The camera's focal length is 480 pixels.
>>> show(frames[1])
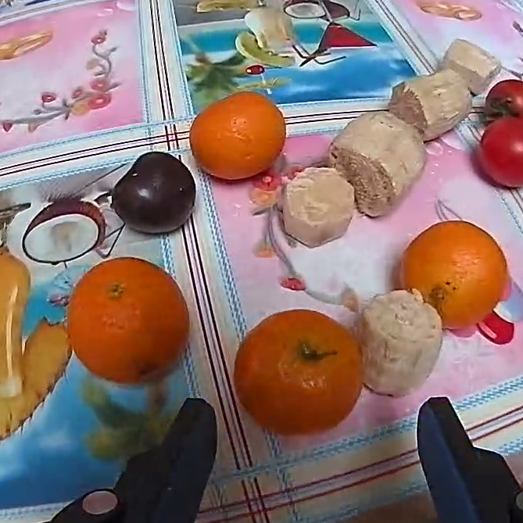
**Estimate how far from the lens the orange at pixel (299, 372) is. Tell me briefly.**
11.7 centimeters, roughly.

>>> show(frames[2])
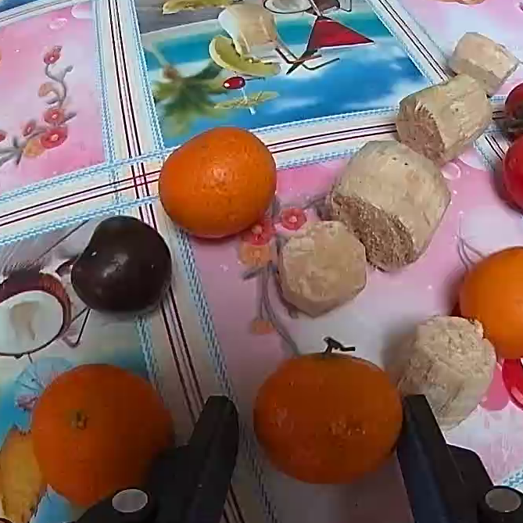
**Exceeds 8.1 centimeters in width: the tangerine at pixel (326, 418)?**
No

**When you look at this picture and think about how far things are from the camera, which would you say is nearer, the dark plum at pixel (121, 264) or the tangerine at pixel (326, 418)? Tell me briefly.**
Looks like the tangerine.

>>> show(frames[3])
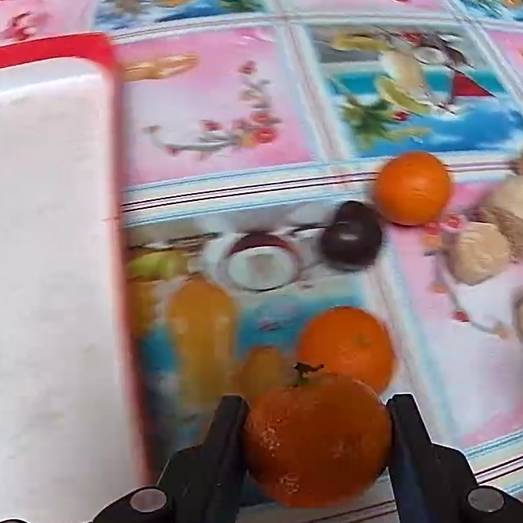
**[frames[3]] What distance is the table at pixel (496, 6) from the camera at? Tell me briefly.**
I'd estimate 35.1 centimeters.

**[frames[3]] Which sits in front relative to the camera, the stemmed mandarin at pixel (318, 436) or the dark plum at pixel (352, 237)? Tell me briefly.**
The stemmed mandarin is the nearer one.

